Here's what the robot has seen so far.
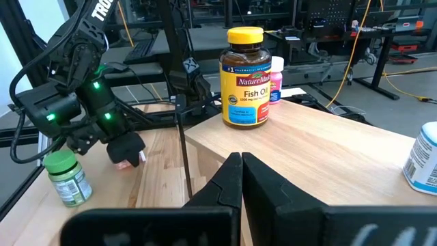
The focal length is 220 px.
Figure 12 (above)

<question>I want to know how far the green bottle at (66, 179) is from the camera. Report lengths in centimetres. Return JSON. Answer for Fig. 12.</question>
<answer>{"estimate_cm": 38}</answer>
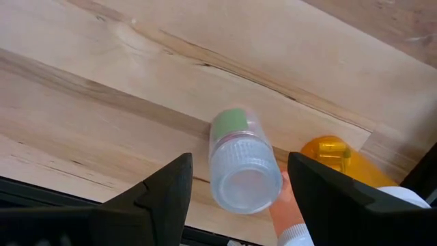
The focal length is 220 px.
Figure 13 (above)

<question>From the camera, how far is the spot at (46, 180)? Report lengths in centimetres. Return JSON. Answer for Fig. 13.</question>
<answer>{"estimate_cm": 17}</answer>
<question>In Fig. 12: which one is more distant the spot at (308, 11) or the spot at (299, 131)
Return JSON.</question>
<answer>{"estimate": "spot at (308, 11)"}</answer>
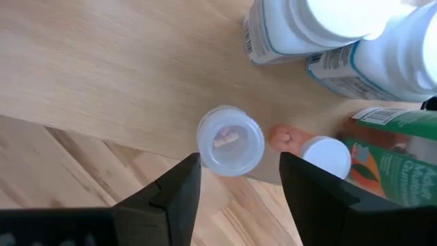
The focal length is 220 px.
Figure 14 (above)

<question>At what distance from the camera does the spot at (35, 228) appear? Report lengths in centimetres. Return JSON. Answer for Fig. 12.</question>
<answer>{"estimate_cm": 37}</answer>
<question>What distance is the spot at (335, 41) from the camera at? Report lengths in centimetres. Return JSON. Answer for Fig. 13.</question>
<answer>{"estimate_cm": 13}</answer>
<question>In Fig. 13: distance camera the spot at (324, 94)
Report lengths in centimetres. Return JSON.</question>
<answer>{"estimate_cm": 15}</answer>
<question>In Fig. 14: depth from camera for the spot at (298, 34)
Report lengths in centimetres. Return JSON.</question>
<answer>{"estimate_cm": 10}</answer>
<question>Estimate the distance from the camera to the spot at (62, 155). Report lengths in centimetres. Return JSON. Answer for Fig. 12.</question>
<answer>{"estimate_cm": 38}</answer>
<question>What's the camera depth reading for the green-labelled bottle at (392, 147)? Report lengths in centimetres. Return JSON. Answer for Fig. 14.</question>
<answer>{"estimate_cm": 12}</answer>
